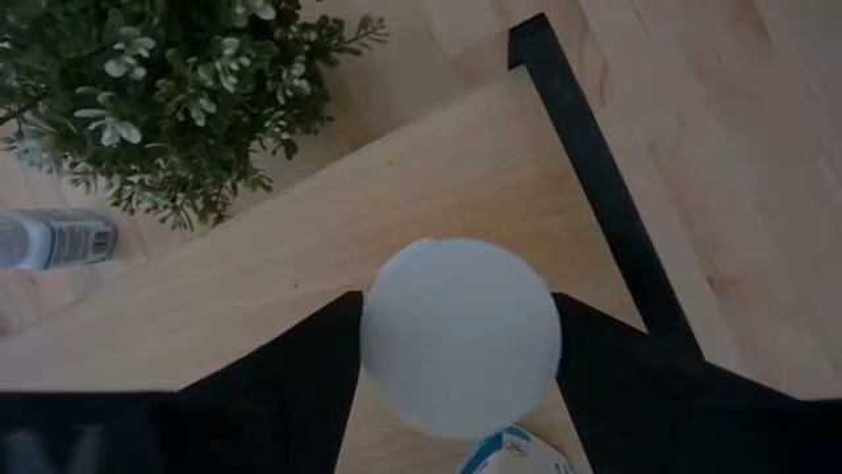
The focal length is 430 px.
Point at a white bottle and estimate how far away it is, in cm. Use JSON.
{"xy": [50, 238], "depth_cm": 30.7}
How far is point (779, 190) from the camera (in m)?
0.277
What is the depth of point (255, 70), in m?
0.158
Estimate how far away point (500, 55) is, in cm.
30.1
